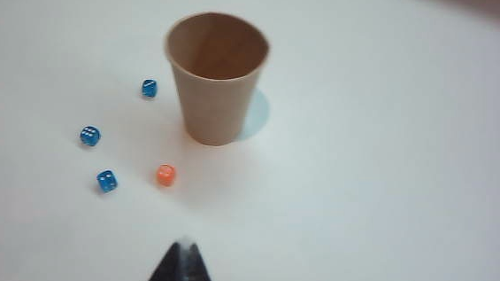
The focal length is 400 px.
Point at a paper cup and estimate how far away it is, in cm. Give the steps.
Pixel: (215, 52)
Endpoints: (187, 129), (227, 14)
Size in the image = √((227 − 187)² + (129 − 14)²) = 122 px
Real size ≈ 10.0 cm
Depth = focal length × real size ÷ size in the image = 400 × 10.0 ÷ 122 = 32.8 cm
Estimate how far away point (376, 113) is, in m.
0.37
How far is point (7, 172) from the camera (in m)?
0.31
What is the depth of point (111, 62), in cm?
39.7
